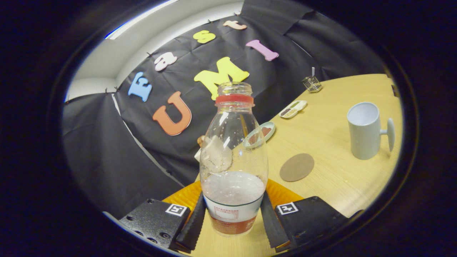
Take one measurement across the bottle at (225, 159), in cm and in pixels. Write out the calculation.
Actual size ≈ 5.4 cm
Opposite edges: (200, 159), (267, 159)
Size in pixels = 267 - 200 = 67 px
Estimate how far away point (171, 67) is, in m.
0.727
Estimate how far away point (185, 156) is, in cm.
81.7
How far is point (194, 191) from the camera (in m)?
0.100
